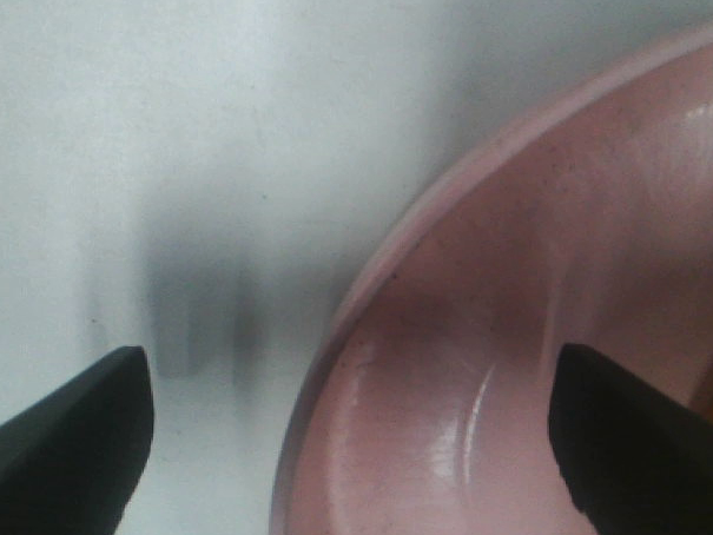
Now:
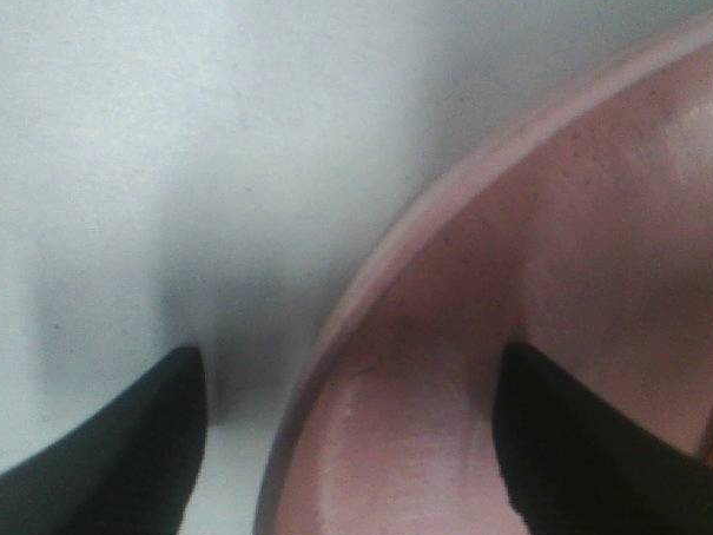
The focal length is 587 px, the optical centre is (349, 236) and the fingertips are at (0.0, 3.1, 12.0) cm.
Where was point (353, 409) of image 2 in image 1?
[359, 400]
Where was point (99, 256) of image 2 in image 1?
[131, 257]
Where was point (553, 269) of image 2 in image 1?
[538, 266]
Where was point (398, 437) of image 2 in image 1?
[401, 427]
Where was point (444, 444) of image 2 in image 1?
[441, 430]
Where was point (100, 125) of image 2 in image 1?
[135, 139]
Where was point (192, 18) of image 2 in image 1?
[216, 45]
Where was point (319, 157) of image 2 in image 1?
[328, 166]
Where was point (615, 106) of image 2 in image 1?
[582, 123]
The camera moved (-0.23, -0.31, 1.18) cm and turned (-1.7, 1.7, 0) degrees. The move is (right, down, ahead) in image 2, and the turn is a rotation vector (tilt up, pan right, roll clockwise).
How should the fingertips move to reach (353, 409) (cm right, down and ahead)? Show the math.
Match in image 1: (359, 400)
Lens distortion: small
Corrected for the turn = (359, 400) rotated by (1.7, -1.7, 0) degrees = (342, 381)
Disparity in y = 381 − 409 = -28 px
Pixels from centre = 381 − 236 = 145 px
Depth = (focal length × move down − pixels from centre × move ahead) / disparity = (587 × (-0.31) − 145 × 1.18) / (-28) = (-181.97 − 171.1) / (-28) = -353.07 / (-28) = 12.6 cm
Right of the camera = (x − centre x) × depth / focal length = (353 − 349) × 12.6 / 587 = 0.1 cm
Down from the camera = (y − centre y) × depth / focal length = (409 − 236) × 12.6 / 587 = 3.7 cm
Offset = (right, down, depth) − fingertips = (0.1, 3.7, 12.6) − (0.0, 3.1, 12.0) = (0.1, 0.6, 0.6) cm
If I closed now, would that point be between the fingertips? yes
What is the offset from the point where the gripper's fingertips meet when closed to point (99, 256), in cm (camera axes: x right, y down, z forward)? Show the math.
Match in image 1: (131, 257)
Lens distortion: small
Corrected for the turn = (131, 257) rotated by (1.7, -1.7, 0) degrees = (111, 240)
Disparity in y = 240 − 256 = -16 px
Pixels from centre = 240 − 236 = 4 px
Depth = (focal length × move down − pixels from centre × move ahead) / disparity = (587 × (-0.31) − 4 × 1.18) / (-16) = (-181.97 − 4.72) / (-16) = -186.69 / (-16) = 11.7 cm
Right of the camera = (x − centre x) × depth / focal length = (99 − 349) × 11.7 / 587 = -5.0 cm
Down from the camera = (y − centre y) × depth / focal length = (256 − 236) × 11.7 / 587 = 0.4 cm
Offset = (right, down, depth) − fingertips = (-5.0, 0.4, 11.7) − (0.0, 3.1, 12.0) = (-5.0, -2.7, -0.3) cm
If I closed now, would that point be between the fingertips? no
